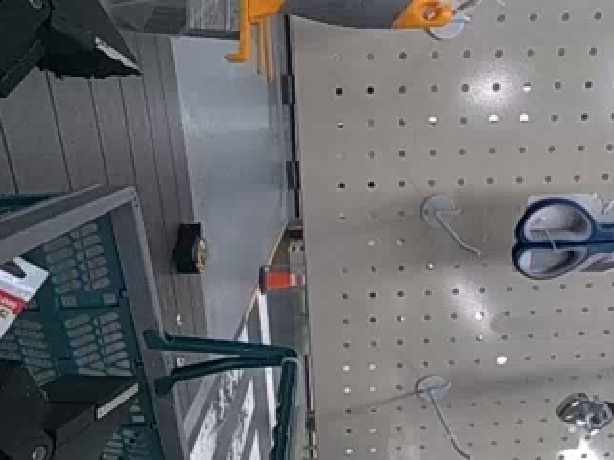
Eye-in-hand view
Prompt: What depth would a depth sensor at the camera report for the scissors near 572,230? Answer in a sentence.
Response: That's 31.8 cm.

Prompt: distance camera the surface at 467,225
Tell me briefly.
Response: Looks like 40.6 cm.

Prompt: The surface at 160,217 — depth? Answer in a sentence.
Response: That's 74.7 cm.

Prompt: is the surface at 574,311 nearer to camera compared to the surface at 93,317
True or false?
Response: false

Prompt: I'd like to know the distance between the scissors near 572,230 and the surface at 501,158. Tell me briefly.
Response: Estimated: 10.2 cm.

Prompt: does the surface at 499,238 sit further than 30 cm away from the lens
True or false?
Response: true

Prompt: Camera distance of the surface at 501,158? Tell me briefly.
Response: 38.7 cm.

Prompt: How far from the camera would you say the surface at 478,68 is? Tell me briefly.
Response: 36.6 cm, roughly.

